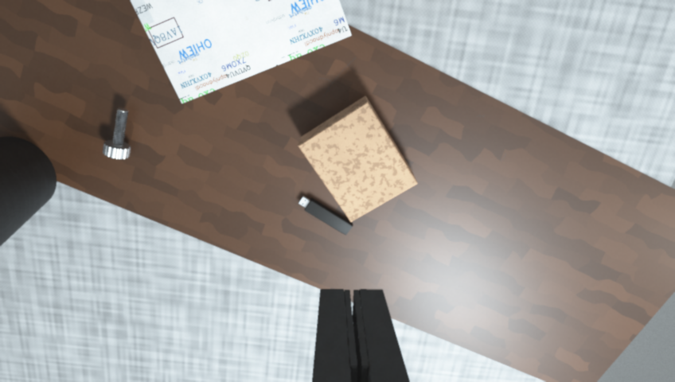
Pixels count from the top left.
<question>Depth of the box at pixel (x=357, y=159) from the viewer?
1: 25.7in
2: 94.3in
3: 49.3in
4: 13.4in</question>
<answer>4</answer>
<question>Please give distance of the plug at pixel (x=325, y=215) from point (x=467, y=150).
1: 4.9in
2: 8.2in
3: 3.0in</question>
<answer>1</answer>
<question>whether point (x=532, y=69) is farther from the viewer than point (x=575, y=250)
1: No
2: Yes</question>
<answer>1</answer>
